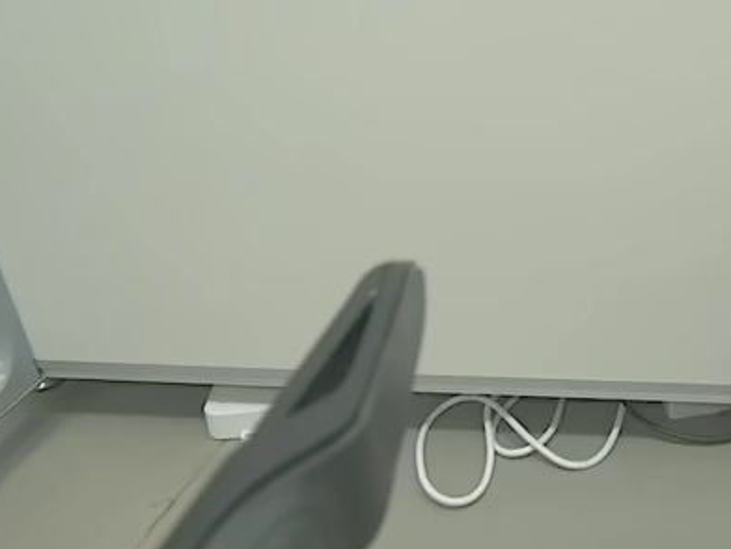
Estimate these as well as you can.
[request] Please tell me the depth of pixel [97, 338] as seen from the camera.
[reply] Depth: 100.6 centimeters.
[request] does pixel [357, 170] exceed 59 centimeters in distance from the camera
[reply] Yes
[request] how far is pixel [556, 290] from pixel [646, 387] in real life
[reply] Estimated: 12.7 centimeters.
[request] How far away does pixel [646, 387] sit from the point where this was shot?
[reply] Estimated at 81.1 centimeters.
